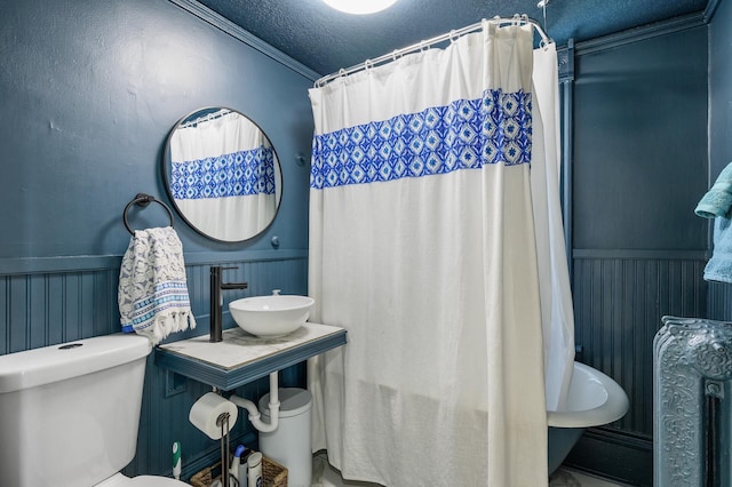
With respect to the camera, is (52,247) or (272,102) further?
(272,102)

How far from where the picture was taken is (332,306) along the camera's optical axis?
208cm

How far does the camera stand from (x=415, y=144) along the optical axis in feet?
5.79

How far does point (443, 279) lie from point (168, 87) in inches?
61.2

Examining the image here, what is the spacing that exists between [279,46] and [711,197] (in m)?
2.18

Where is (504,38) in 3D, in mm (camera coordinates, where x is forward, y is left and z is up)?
(1522, -596, 880)

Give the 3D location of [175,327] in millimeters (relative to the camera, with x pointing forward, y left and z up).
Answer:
(1425, 764, -337)

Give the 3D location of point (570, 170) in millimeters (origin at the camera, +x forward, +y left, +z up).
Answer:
(2160, -1242, 442)

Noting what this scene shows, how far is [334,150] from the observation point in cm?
208

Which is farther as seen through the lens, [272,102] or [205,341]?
[272,102]

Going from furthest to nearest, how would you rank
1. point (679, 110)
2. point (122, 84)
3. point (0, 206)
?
1. point (679, 110)
2. point (122, 84)
3. point (0, 206)

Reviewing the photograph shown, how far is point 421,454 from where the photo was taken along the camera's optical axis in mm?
1735

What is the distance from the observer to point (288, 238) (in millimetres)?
2273

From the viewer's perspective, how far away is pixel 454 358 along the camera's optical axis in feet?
5.37

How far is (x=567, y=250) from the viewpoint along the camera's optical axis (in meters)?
2.17

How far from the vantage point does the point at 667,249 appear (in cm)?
194

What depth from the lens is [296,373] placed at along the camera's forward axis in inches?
90.5

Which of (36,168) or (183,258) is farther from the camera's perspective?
(183,258)

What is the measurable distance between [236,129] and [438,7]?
1222 millimetres

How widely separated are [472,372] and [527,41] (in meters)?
1.46

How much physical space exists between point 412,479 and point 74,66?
7.54 feet

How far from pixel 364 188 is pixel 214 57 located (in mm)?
1017

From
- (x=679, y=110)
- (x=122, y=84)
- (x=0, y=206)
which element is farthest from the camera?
(x=679, y=110)
